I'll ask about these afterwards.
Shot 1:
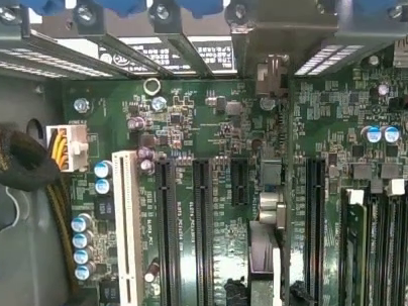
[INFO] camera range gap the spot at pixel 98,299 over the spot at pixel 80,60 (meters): 0.070
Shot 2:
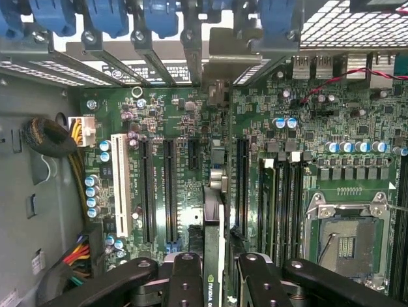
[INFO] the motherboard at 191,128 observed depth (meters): 0.218
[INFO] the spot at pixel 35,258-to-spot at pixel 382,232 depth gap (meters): 0.063
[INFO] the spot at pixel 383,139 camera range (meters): 0.221
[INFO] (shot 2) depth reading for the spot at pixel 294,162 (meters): 0.206
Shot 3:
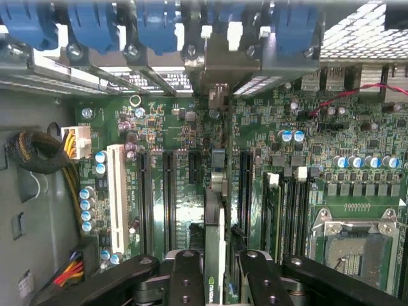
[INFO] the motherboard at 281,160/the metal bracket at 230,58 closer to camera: metal bracket
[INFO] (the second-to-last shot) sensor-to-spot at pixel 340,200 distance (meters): 0.226
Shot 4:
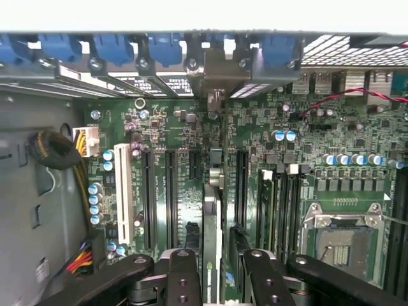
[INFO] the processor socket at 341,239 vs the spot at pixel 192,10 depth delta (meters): 0.168
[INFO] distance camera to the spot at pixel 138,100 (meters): 0.213
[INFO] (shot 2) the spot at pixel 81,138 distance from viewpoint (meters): 0.193
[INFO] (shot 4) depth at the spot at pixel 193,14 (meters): 0.061
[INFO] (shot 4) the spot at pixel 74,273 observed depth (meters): 0.189
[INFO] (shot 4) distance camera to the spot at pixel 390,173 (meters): 0.223
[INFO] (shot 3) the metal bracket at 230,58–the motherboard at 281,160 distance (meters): 0.128
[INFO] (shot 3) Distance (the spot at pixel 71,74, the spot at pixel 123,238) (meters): 0.133
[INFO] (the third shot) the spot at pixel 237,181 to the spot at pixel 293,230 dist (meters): 0.064
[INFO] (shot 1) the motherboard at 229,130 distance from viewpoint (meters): 0.217
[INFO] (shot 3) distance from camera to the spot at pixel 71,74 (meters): 0.116
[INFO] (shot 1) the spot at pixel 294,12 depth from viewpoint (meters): 0.105
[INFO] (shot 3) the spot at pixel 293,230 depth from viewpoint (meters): 0.211
